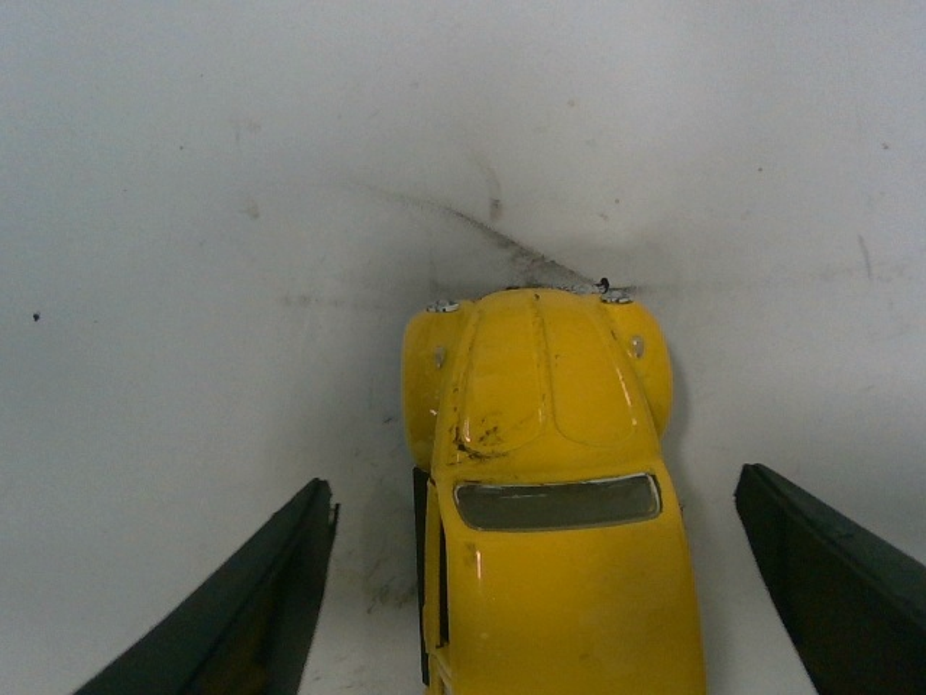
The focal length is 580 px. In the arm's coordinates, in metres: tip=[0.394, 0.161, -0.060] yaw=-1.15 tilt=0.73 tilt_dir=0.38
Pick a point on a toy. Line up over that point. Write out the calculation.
Toy: at (550, 507)
Spot straight below the gripper: (508, 483)
Gap right in the image ≈ 0.004 m
Gap up in the image ≈ -0.003 m
Image right, in the arm's axes = (cos(yaw), sin(yaw)) = (cos(-1.15), sin(-1.15)) = (0.408, -0.913)
Image up, in the arm's axes = (-sin(yaw), cos(yaw)) = (0.913, 0.408)
Move = gap right × image right + gap up × image up = 0.004 × (0.408, -0.913) + (-0.003) × (0.913, 0.408) = (-0.001, -0.005) m
Goal = tip + move = (0.394, 0.161) + (-0.001, -0.005) = (0.393, 0.156) m
Distance to move = √((-0.001)² + (-0.005)²) = 0.005 m
Lined up already (within 0.02 m)? 0.005 < 0.02, so yes
